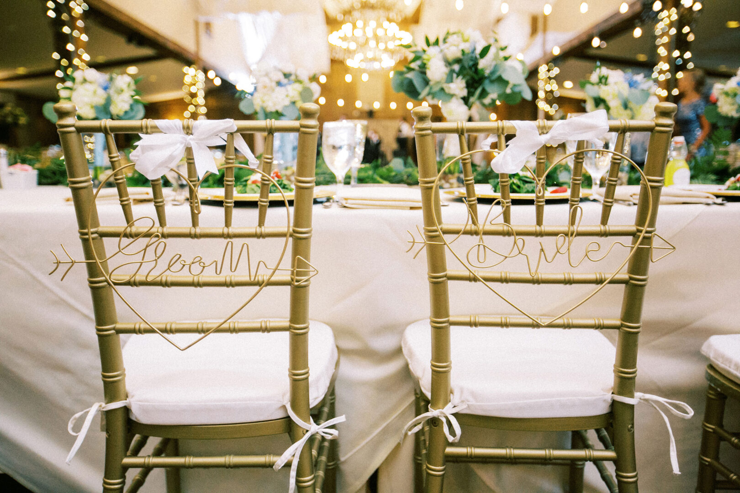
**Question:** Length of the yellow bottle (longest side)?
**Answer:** 0.15 meters

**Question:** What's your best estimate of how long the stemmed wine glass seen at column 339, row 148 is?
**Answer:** 0.18 meters

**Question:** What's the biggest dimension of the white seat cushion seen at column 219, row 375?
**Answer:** 0.40 meters

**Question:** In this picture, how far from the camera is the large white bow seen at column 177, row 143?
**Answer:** 0.92 meters

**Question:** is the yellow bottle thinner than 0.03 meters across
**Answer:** nope

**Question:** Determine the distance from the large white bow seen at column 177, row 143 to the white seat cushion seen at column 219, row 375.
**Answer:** 0.45 meters

